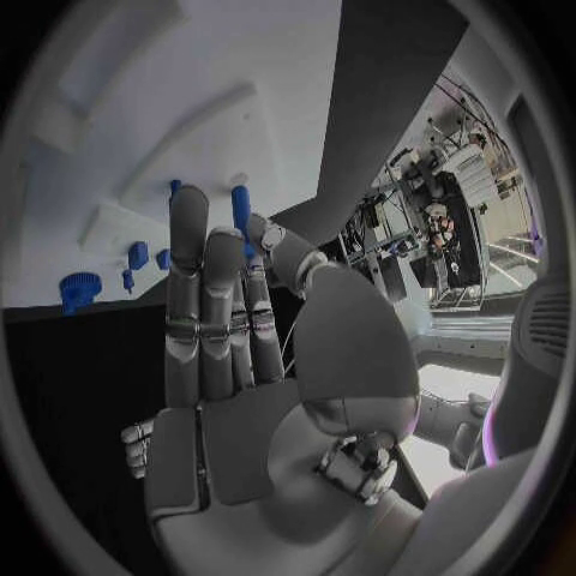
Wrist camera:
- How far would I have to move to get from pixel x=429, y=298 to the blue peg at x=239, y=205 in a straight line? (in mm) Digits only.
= 4121
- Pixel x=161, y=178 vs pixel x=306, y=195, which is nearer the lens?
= pixel x=161, y=178
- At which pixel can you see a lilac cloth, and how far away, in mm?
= Can't see any lilac cloth
